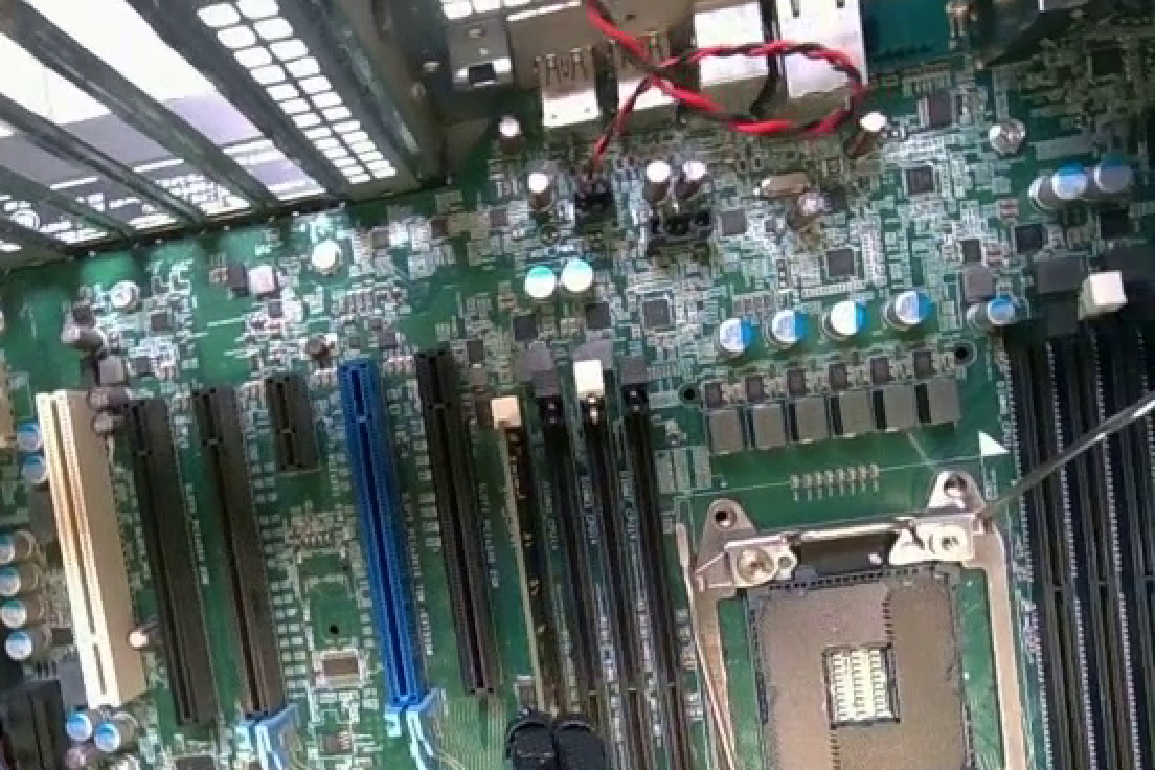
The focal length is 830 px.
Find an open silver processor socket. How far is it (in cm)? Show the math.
Location: (852, 678)
Opposite edges: (713, 703), (1018, 667)
Size in pixels = √((1018 − 713)² + (703 − 667)²) = 307 px
Actual size ≈ 7.6 cm
Distance from the camera = focal length × actual size / size in pixels = 830 × 7.6 / 307 = 20.5 cm
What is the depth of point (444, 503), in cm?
21.1
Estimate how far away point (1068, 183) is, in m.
0.190
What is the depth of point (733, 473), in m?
0.211
